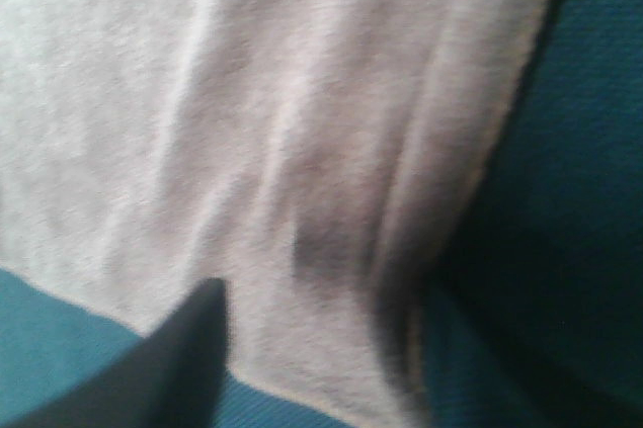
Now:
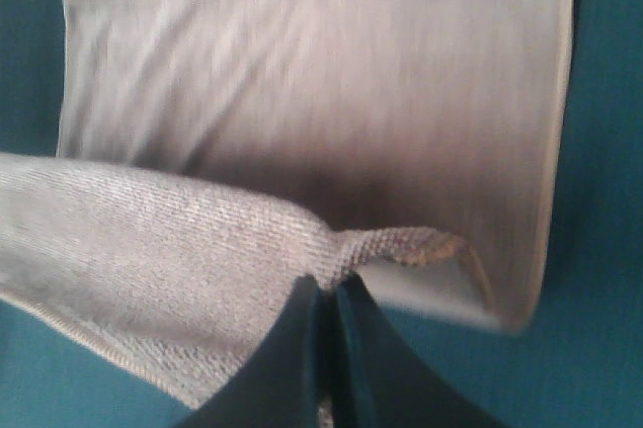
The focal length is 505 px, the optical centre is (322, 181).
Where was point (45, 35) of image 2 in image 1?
out of view
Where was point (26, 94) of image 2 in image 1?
out of view
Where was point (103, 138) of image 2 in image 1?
out of view
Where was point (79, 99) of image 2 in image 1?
out of view
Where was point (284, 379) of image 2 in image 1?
on the gripper
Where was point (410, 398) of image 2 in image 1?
on the gripper
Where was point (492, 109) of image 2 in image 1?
out of view
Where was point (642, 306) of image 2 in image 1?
out of view
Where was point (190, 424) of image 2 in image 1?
on the gripper
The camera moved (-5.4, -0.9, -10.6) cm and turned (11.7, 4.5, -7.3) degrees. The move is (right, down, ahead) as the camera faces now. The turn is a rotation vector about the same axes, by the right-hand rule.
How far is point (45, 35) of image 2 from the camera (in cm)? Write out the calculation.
Same point in image 1: out of view, so can't triangulate
Depth by eye ≈ 36.5 cm
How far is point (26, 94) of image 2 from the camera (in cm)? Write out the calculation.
Same point in image 1: out of view, so can't triangulate
Depth by eye ≈ 37.7 cm
